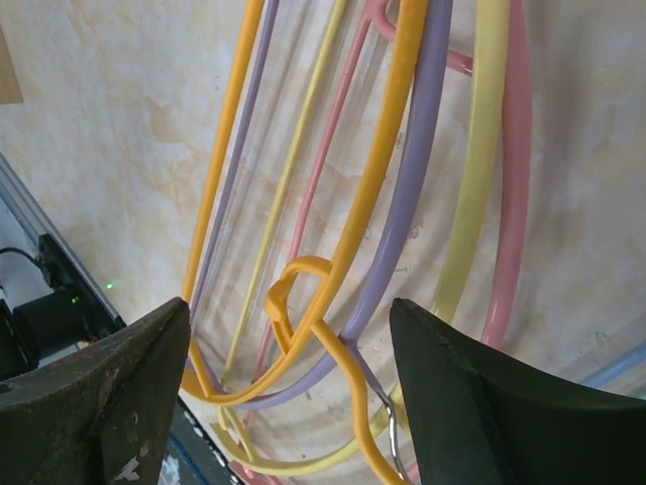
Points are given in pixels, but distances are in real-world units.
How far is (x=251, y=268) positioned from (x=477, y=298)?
0.465ft

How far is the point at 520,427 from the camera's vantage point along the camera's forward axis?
0.217ft

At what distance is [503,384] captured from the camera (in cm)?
7.8

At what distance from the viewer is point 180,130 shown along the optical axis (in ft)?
0.901

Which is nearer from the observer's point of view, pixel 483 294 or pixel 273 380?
pixel 483 294

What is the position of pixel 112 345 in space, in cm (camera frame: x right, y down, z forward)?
(-4.8, 2.4, 9.8)

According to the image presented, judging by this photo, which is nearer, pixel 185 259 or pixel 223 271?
pixel 223 271

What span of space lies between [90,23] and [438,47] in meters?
0.280

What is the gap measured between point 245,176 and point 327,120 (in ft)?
0.230

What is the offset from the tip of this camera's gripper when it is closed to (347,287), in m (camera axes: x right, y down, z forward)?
(0.023, 0.002, 0.079)

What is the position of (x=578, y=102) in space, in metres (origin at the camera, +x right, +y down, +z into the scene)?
(0.081, -0.044, 0.141)

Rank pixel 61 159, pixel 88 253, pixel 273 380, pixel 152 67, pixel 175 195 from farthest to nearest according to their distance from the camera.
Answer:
pixel 88 253 → pixel 61 159 → pixel 175 195 → pixel 152 67 → pixel 273 380

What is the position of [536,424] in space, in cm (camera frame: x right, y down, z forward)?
(3.0, 2.5, 6.2)

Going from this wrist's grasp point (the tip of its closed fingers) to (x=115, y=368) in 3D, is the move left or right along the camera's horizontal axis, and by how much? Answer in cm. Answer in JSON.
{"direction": "left", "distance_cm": 3.2}

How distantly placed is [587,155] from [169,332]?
14.1 centimetres

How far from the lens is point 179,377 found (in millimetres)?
132

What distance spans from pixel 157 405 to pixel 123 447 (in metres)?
0.021

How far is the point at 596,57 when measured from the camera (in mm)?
134

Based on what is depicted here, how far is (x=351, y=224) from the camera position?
0.516 ft

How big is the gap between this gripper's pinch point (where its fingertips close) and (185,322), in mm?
36

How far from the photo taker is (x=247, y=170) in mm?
247

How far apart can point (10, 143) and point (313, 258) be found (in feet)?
1.587

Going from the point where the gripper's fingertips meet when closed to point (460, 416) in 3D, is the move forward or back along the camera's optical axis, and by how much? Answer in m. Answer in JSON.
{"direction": "back", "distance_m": 0.060}

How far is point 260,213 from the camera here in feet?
0.826

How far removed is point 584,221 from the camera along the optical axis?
0.150 meters

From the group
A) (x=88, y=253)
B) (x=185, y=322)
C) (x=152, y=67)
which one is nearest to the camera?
(x=185, y=322)

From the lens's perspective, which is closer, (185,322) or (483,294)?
(185,322)
